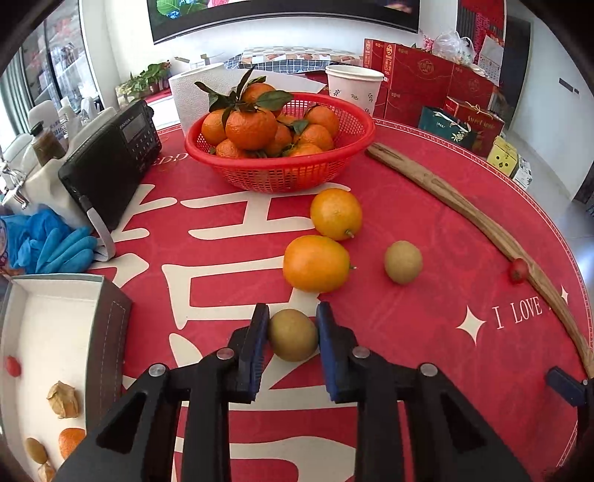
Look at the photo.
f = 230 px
- In this image, is the large orange at column 316, row 265 narrower than 1.9 cm?
- No.
- Depth estimate for the large orange at column 316, row 265, please.
- Around 11.3 cm.
